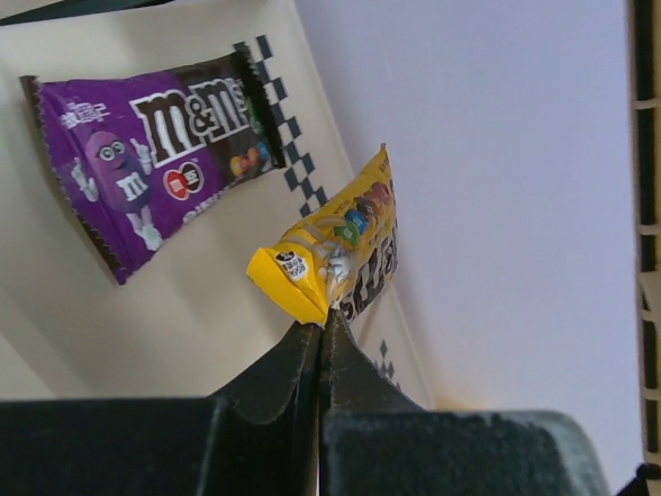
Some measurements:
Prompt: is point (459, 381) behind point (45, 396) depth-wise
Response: yes

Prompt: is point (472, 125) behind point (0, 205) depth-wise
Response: yes

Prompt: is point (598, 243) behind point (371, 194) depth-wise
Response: yes

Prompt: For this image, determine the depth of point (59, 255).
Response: It's roughly 13.4 cm from the lens.

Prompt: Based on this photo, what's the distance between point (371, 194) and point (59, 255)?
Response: About 11.0 cm.

